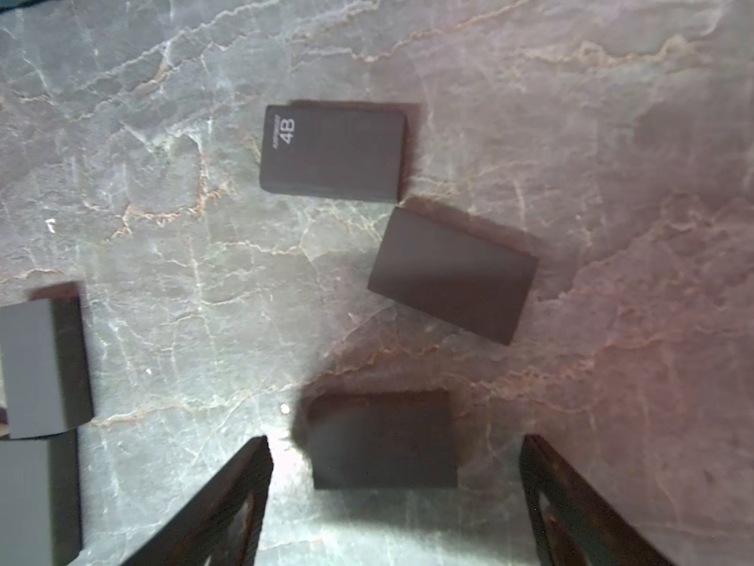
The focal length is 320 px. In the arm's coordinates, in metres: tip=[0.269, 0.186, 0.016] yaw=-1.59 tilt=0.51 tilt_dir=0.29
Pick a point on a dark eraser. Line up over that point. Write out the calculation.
Dark eraser: at (381, 441)
Where the gripper would land: (397, 458)
Offset right in the picture ≈ -0.004 m
Offset up in the picture ≈ 0.005 m
Picture right, in the arm's axes = (cos(yaw), sin(yaw)) = (cos(-1.59), sin(-1.59)) = (-0.019, -1.000)
Picture up, in the arm's axes = (-sin(yaw), cos(yaw)) = (1.000, -0.019)
Move = offset right × picture right + offset up × picture up = -0.004 × (-0.019, -1.000) + 0.005 × (1.000, -0.019) = (0.005, 0.004) m
New position = tip + move = (0.269, 0.186) + (0.005, 0.004) = (0.274, 0.190) m
Length of the move = √(0.005² + 0.004²) = 0.006 m
Lined up before the move (within 0.02 m)? 0.006 < 0.02, so yes
